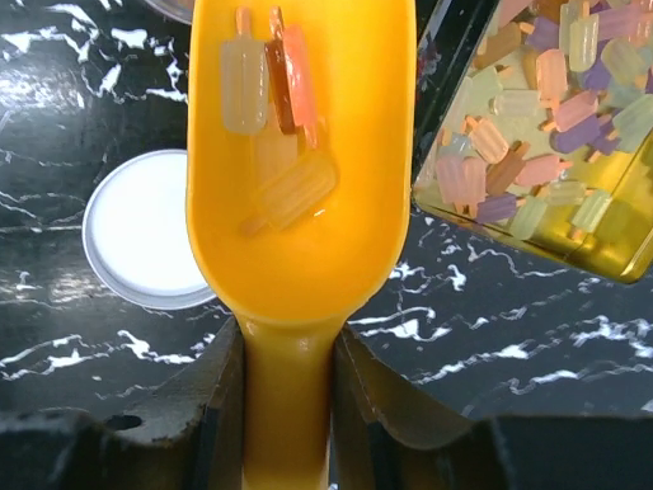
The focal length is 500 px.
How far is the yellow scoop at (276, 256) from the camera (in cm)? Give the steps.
Physical size: about 4.7 cm
Edge pixels: (194, 254), (395, 259)
Size in pixels = sqrt((395 - 194)^2 + (259 - 254)^2) = 201 px
Depth = focal length * physical size / size in pixels = 500 * 4.7 / 201 = 11.7 cm
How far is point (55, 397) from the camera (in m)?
0.279
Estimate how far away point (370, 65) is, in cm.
11.4
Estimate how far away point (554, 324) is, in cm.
39.3
